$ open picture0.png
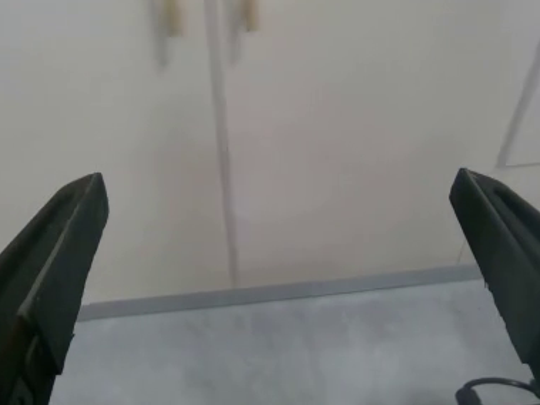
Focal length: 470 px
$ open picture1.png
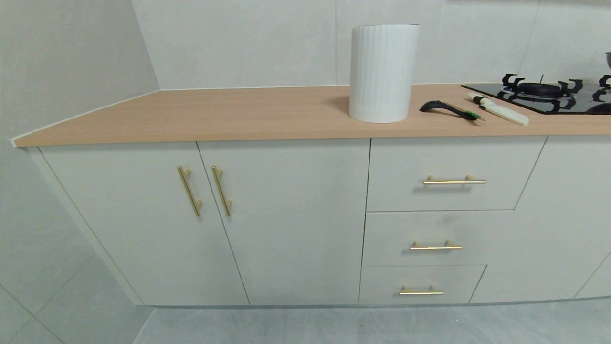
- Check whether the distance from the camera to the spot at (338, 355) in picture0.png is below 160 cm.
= yes
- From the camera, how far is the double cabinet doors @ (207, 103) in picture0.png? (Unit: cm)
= 57.1
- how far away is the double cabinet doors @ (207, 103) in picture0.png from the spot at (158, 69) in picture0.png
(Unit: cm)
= 7.1
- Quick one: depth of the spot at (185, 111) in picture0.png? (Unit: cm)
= 57.3
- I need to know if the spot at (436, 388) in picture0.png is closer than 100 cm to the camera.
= yes
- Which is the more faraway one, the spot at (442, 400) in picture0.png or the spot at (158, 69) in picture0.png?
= spot at (442, 400) in picture0.png
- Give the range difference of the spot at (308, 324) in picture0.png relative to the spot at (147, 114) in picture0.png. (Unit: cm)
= 29.5
